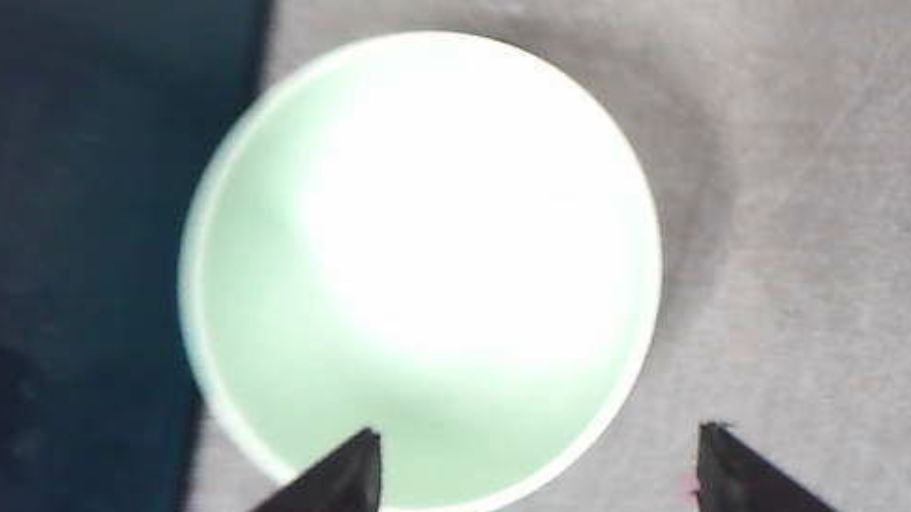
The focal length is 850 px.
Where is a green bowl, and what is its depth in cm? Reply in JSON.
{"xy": [420, 244], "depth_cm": 29.5}
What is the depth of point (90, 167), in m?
0.310
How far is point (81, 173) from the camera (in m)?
0.310
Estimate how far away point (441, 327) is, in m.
0.291
